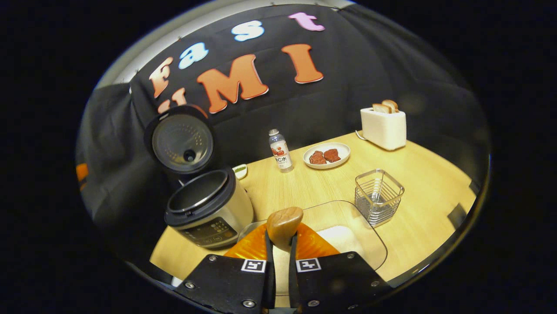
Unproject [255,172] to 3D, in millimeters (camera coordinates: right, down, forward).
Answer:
(-122, 74, 693)

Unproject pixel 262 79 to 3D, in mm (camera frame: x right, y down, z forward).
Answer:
(-89, -484, 628)

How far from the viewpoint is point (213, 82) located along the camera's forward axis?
614mm

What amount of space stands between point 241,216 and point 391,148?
568mm

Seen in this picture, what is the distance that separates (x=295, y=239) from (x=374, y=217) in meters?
0.222

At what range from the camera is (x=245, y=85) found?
0.639m

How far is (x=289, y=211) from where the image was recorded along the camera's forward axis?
114 mm

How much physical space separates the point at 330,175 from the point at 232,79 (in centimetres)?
72.5

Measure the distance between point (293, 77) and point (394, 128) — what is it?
565 millimetres

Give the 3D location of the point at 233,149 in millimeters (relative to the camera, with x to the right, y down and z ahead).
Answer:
(-285, -70, 822)

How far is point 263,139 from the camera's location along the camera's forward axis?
2.602ft

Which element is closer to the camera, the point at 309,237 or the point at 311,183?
the point at 309,237

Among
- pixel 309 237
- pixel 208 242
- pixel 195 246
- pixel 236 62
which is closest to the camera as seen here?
pixel 309 237

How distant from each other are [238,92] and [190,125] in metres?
0.451

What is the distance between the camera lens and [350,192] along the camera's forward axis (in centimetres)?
34.5

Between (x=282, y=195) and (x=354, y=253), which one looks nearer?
(x=354, y=253)

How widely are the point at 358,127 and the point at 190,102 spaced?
1.056 meters

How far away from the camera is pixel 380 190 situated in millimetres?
261

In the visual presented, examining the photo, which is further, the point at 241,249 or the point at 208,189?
the point at 208,189

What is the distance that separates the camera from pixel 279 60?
0.573m

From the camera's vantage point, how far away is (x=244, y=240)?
0.092 metres

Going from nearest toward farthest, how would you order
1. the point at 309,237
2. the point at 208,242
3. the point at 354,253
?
the point at 354,253 → the point at 309,237 → the point at 208,242

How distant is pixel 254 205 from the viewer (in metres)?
0.447
